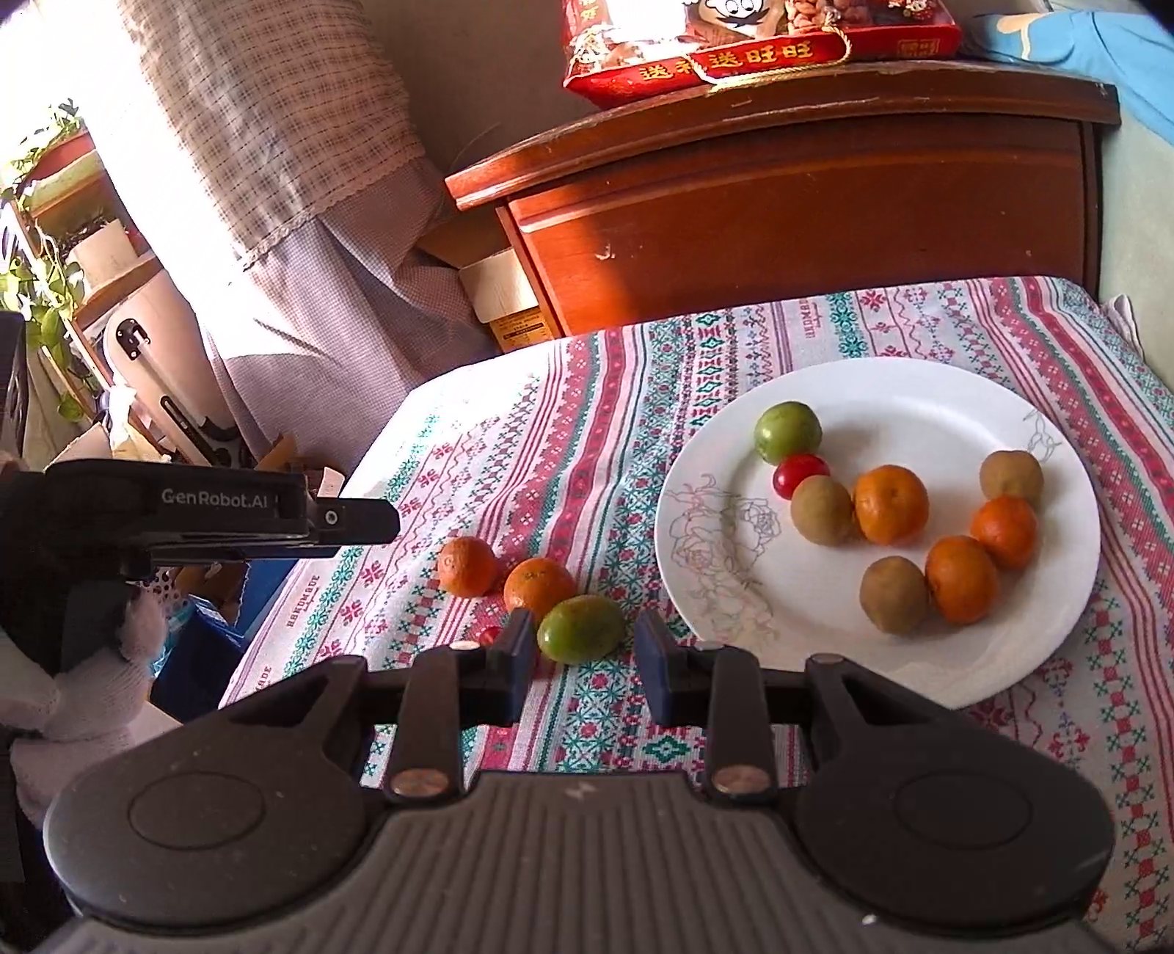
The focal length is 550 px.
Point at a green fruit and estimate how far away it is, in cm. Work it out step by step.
Position in the image: (585, 627)
Edges: (570, 598), (591, 660)
Size in the image = √((591 − 570)² + (660 − 598)²) = 65 px
True size ≈ 2.6 cm
Distance = focal length × true size ÷ size in the image = 550 × 2.6 ÷ 65 = 22.0 cm
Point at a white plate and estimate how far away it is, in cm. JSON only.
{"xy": [743, 577], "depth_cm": 21.4}
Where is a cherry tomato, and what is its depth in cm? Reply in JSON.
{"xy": [797, 468], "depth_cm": 22.8}
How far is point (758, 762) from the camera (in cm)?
6.0
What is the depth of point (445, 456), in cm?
38.8
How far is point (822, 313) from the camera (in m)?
0.33
